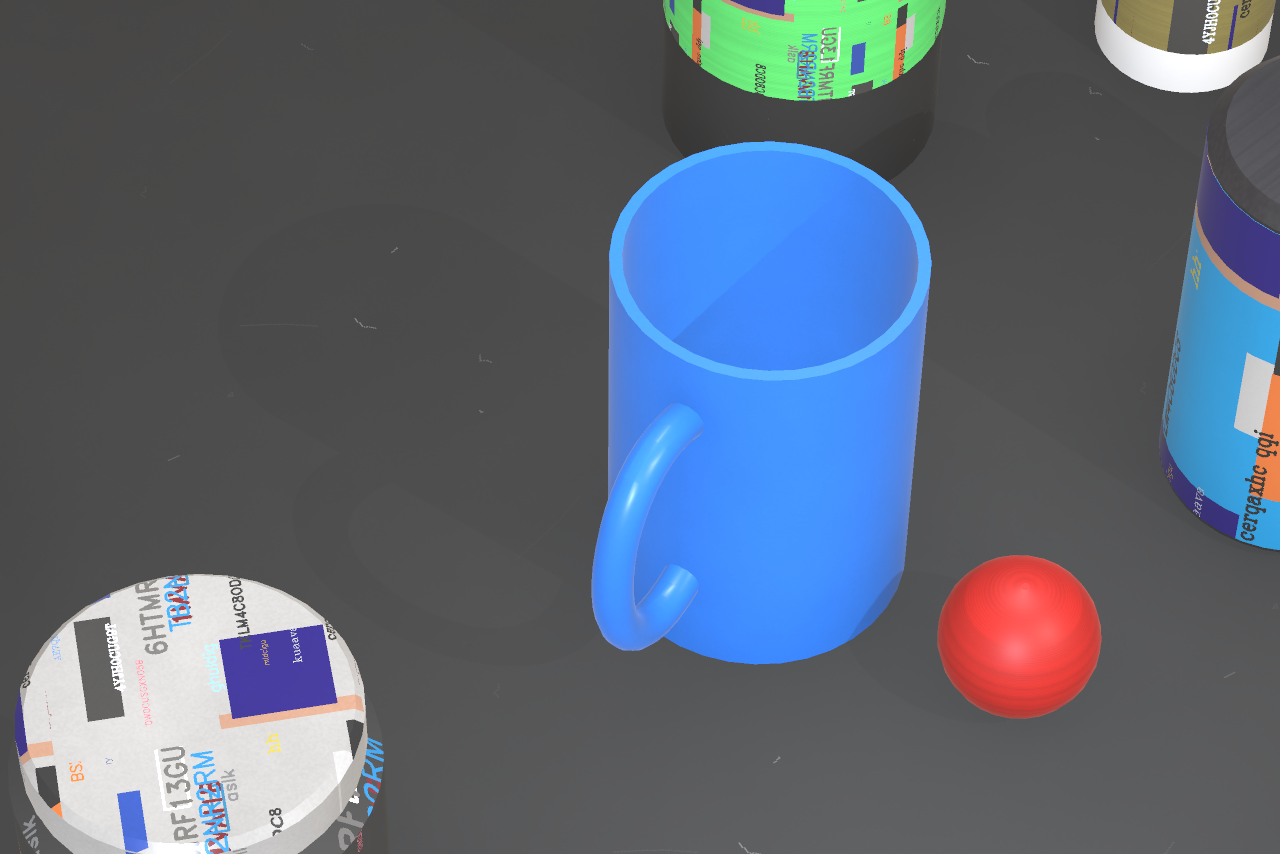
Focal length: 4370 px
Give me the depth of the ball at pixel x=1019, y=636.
104.5 centimeters
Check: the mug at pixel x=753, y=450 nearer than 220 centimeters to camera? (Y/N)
Y
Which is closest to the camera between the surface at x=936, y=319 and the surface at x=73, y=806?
the surface at x=73, y=806
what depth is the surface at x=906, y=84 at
116.4 centimeters
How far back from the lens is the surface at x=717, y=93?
116.3 centimeters
